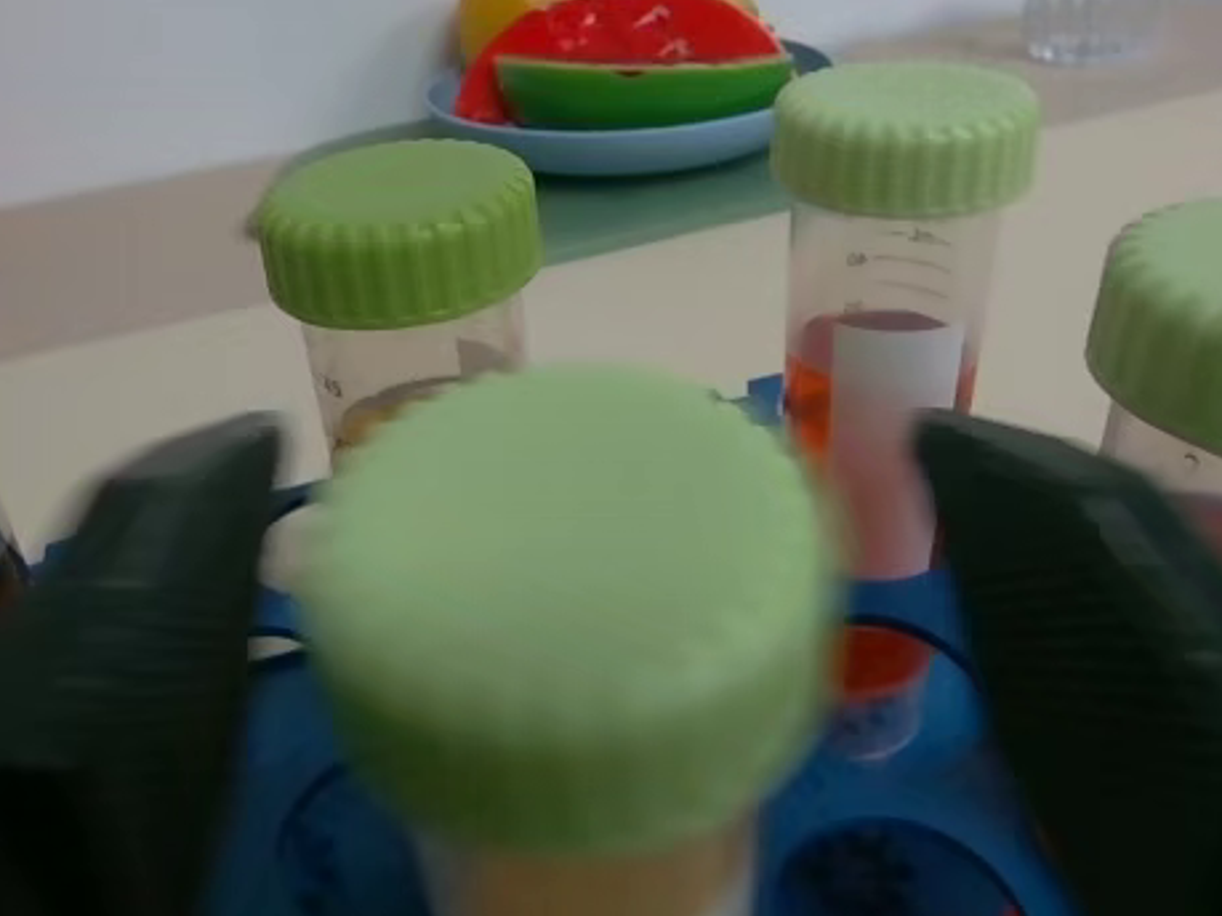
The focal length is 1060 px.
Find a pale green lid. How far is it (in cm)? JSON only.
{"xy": [571, 592], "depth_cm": 6.4}
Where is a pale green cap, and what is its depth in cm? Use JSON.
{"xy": [885, 139], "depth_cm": 13.0}
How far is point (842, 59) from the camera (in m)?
0.614
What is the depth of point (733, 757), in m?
0.063
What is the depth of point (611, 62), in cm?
47.5
